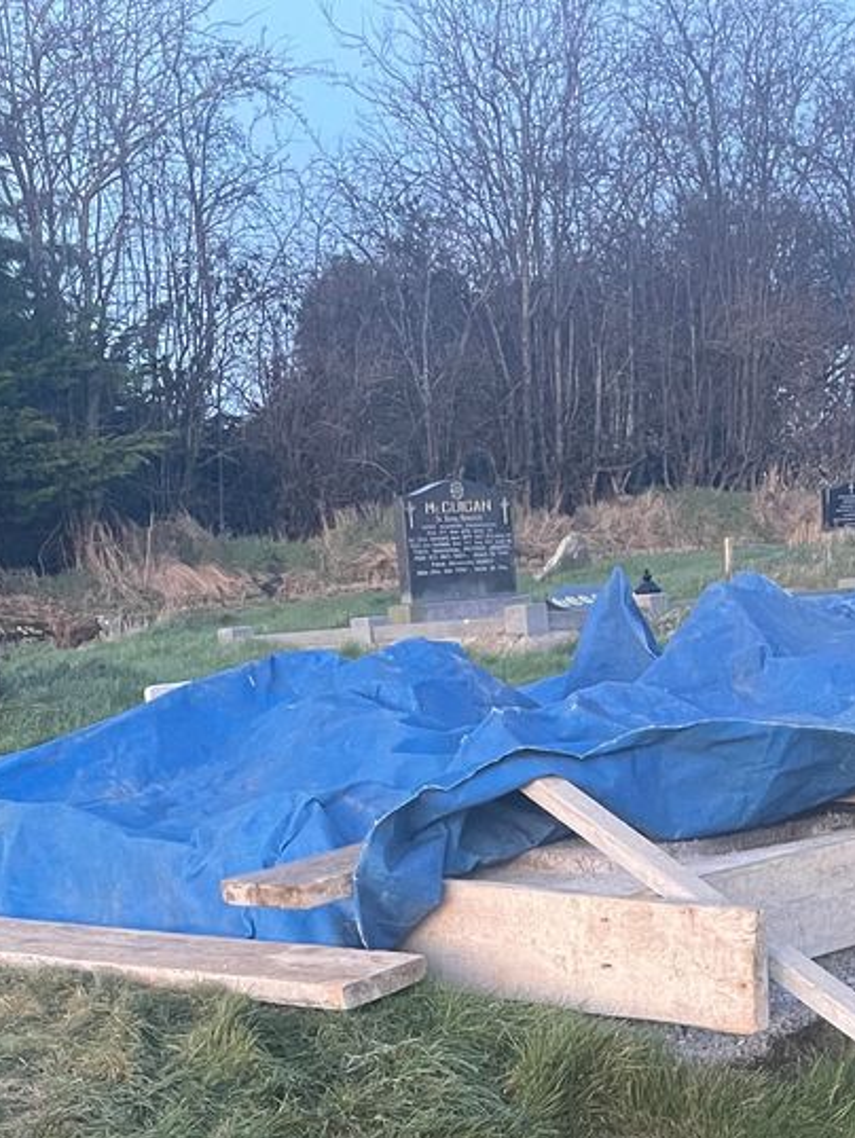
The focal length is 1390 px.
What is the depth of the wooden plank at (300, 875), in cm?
327.0
